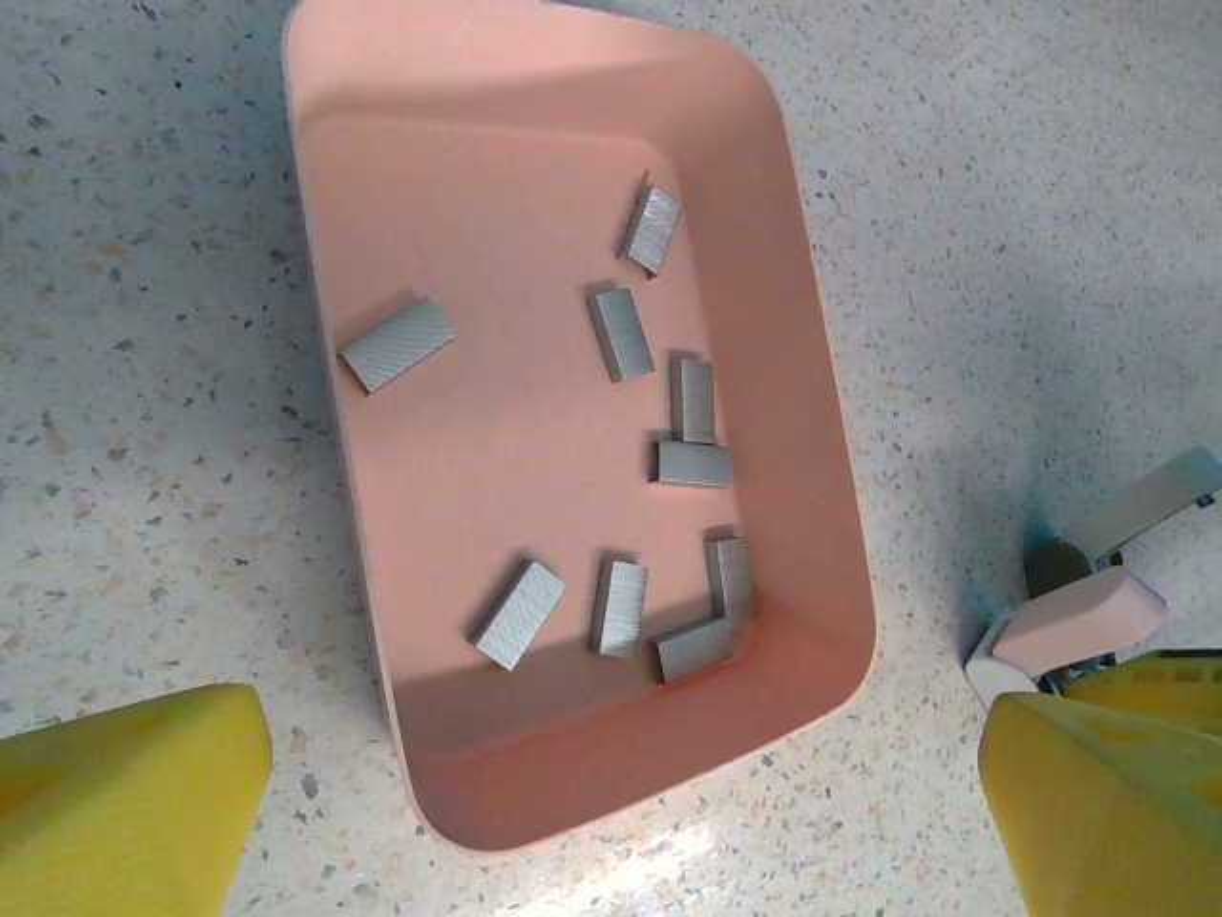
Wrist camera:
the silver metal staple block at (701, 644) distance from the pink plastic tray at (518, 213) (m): 0.134
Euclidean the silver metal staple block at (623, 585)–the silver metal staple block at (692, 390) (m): 0.063
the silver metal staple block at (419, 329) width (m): 0.013
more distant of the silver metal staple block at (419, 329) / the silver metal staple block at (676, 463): silver metal staple block at (676, 463)
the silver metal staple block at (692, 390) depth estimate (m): 0.226
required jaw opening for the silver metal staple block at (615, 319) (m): 0.015
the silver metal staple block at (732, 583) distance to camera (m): 0.228
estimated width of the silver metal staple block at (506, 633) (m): 0.013
